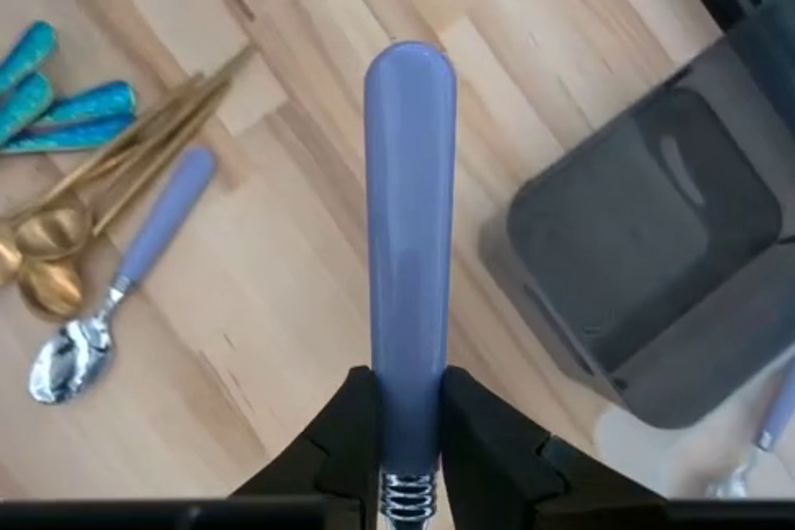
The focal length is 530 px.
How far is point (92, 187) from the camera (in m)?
0.31
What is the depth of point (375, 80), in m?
0.09
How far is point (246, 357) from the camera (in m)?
0.31
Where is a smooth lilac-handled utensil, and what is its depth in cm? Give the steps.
Position in the image: (411, 80)
Edge pixels: (372, 315), (447, 315)
Apparent size = 447 - 372 = 75 px
Actual size ≈ 1.4 cm
Depth = focal length * actual size / apparent size = 530 * 1.4 / 75 = 9.9 cm
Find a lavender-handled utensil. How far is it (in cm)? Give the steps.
Position in the image: (72, 359)
Edge pixels: (41, 402), (215, 164)
Apparent size = sqrt((215 - 41)^2 + (402 - 164)^2) = 295 px
Actual size ≈ 16.3 cm
Depth = focal length * actual size / apparent size = 530 * 16.3 / 295 = 29.3 cm
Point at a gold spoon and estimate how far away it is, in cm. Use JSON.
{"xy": [48, 278], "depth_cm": 29.6}
